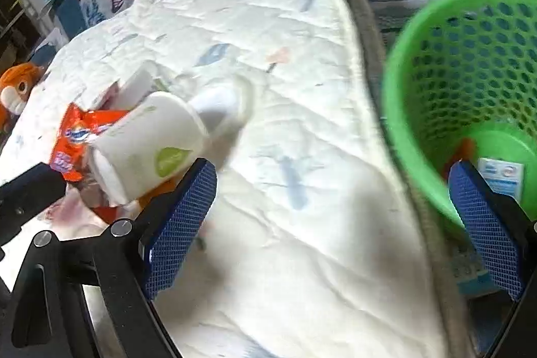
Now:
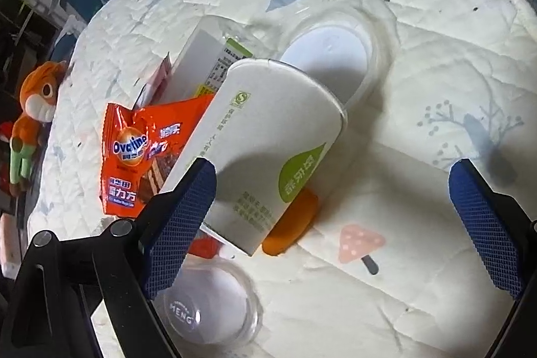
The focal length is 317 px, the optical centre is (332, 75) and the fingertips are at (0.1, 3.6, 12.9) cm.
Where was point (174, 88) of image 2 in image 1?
[117, 104]
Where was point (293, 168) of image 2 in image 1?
[166, 154]
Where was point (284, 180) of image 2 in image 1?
[159, 161]
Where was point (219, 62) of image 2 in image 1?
[147, 93]
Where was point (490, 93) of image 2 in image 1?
[308, 144]
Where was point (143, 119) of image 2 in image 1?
[91, 118]
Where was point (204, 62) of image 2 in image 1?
[140, 91]
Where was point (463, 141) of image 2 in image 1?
[277, 173]
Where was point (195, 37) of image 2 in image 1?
[140, 72]
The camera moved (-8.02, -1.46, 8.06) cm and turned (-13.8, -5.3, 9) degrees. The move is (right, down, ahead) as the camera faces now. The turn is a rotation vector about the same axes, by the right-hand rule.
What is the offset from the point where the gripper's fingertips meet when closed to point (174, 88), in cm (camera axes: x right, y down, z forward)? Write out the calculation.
Same point in image 1: (117, 104)
Lens distortion: too large to triangulate
Depth by eye: about 22.4 cm
Right of the camera: about -12.3 cm
Down from the camera: about 1.0 cm
Offset = (right, down, depth) - fingertips = (-12.3, 1.0, 22.4) - (0.1, 3.6, 12.9) = (-12.4, -2.6, 9.5) cm
Is that point where the fingertips would close? no
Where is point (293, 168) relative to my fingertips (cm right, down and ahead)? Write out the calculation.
Same point in image 1: (166, 154)
Lens distortion: too large to triangulate
Depth by eye: about 13.5 cm
Right of the camera = (x - centre x) * depth / focal length = (293 - 332) * 13.5 / 317 = -1.7 cm
Down from the camera = (y - centre y) * depth / focal length = (168 - 75) * 13.5 / 317 = 4.0 cm
Offset = (right, down, depth) - fingertips = (-1.7, 4.0, 13.5) - (0.1, 3.6, 12.9) = (-1.8, 0.4, 0.6) cm
Is that point where the fingertips would close? yes
